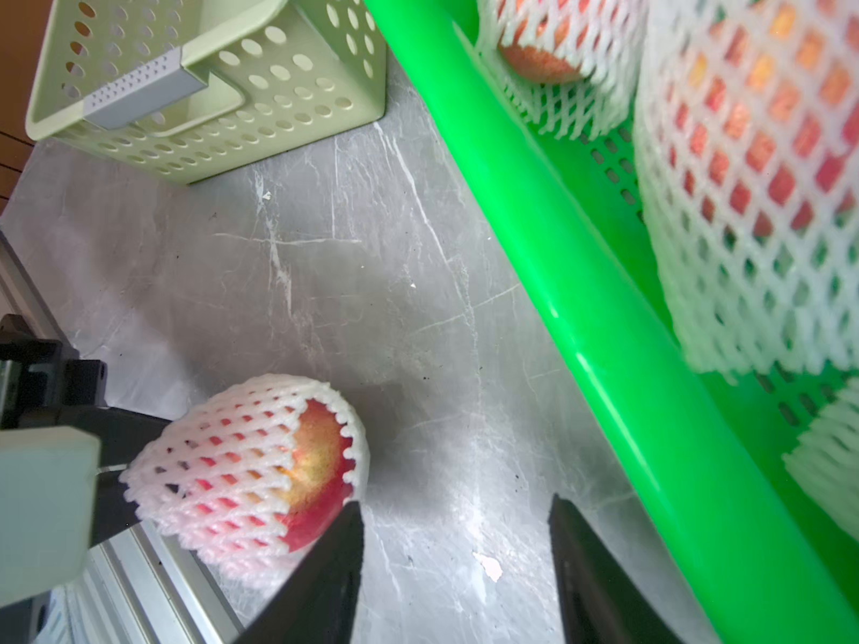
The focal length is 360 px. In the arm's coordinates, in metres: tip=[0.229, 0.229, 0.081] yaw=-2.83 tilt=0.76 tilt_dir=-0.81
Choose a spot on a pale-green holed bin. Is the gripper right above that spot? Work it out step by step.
Pale-green holed bin: at (288, 61)
Where the gripper would land: (521, 471)
Gap right in the image ≈ -0.093 m
Gap up in the image ≈ 0.177 m
Image right, in the arm's axes = (cos(yaw), sin(yaw)) = (cos(-2.83), sin(-2.83)) = (-0.952, -0.307)
Image up, in the arm's axes = (-sin(yaw), cos(yaw)) = (0.307, -0.952)
Move = gap right * image right + gap up * image up = -0.093 * (-0.952, -0.307) + 0.177 * (0.307, -0.952) = (0.143, -0.140) m
Goal = tip + move = (0.229, 0.229) + (0.143, -0.140) = (0.372, 0.089) m
Length of the move = sqrt(0.143^2 + (-0.140)^2) = 0.200 m
Lined up (within 0.02 m)? 0.200 >= 0.02, so no
